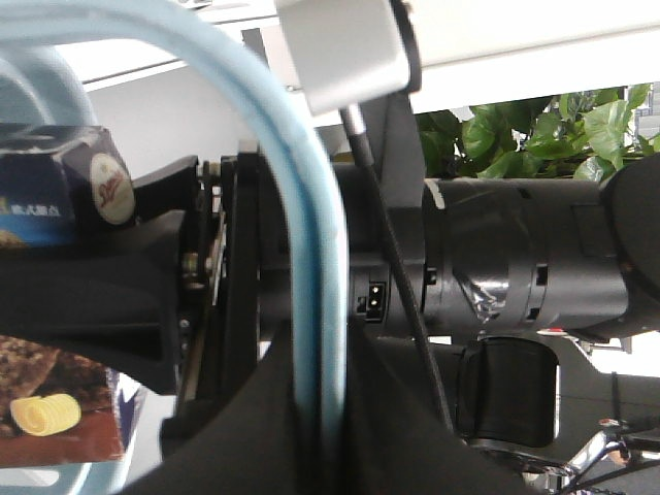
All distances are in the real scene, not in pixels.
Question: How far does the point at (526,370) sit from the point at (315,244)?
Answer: 326 millimetres.

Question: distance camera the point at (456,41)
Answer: 1059 millimetres.

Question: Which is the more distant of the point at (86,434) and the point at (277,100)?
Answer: The point at (86,434).

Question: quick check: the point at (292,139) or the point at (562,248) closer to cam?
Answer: The point at (292,139).

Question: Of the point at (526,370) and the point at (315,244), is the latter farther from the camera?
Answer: No.

